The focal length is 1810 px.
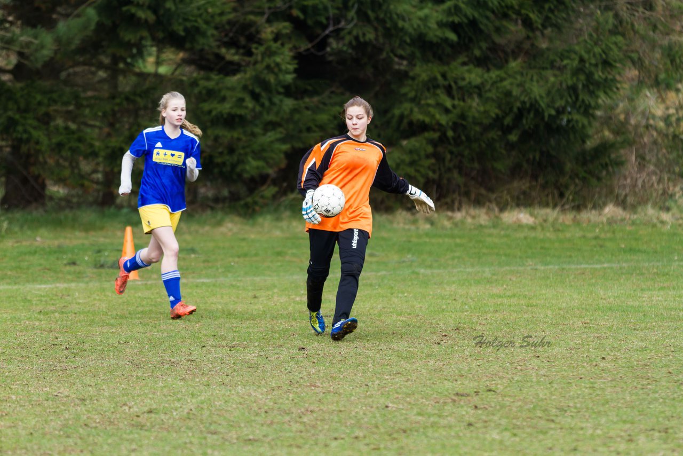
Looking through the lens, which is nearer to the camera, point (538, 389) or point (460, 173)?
point (538, 389)

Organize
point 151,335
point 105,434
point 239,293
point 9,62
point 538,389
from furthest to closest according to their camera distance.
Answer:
1. point 9,62
2. point 239,293
3. point 151,335
4. point 538,389
5. point 105,434

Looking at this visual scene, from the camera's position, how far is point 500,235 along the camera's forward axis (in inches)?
1358

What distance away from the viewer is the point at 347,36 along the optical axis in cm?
3828

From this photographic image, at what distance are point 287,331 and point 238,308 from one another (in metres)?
3.04

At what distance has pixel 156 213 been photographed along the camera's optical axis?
16.7m

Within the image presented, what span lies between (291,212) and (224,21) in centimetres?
549

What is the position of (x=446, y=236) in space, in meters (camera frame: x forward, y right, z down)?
(34.09, 1.98, 0.17)

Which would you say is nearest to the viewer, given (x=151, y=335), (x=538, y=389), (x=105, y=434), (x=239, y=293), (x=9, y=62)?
(x=105, y=434)

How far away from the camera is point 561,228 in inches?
1428

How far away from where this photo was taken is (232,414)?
922cm

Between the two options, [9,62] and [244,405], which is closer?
[244,405]

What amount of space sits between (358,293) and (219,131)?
1660 centimetres

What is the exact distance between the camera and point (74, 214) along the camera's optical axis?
37.6 meters

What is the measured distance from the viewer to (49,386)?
34.9ft

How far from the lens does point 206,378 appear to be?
11000mm

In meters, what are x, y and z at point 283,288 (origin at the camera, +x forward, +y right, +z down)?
(21.45, -0.69, 0.71)

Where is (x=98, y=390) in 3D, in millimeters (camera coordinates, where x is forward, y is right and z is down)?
(10445, -1404, 936)

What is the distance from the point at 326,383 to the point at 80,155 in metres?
25.7

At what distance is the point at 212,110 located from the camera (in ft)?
118

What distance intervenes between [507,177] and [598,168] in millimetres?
2371

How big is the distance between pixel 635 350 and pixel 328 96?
29.0 metres
